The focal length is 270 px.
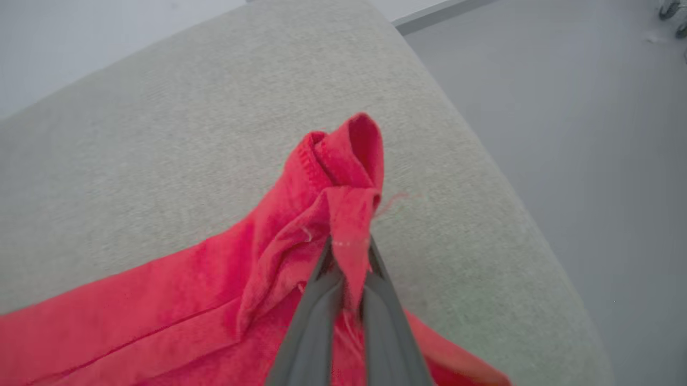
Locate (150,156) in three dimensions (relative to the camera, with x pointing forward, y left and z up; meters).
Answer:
(0.225, 0.164, 0.031)

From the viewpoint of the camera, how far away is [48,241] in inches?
8.39

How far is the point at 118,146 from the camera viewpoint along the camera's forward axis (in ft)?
0.76

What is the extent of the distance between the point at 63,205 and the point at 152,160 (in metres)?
0.09

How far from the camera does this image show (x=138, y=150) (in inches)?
8.98

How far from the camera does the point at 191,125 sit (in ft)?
0.75

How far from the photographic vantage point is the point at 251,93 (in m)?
0.23

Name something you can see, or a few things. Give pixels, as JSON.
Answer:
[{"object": "grey floor", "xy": [590, 134]}, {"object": "garment", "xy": [343, 183]}]

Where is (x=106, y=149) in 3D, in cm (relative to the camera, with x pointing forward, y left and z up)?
(23.2, 21.0, 3.9)

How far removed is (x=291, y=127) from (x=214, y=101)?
0.08 m

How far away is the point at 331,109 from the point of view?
0.706 feet

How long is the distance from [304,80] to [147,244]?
0.586 ft

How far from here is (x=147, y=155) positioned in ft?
0.74

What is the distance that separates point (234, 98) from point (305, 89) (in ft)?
0.21

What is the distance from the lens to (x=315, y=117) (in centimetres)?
21.5
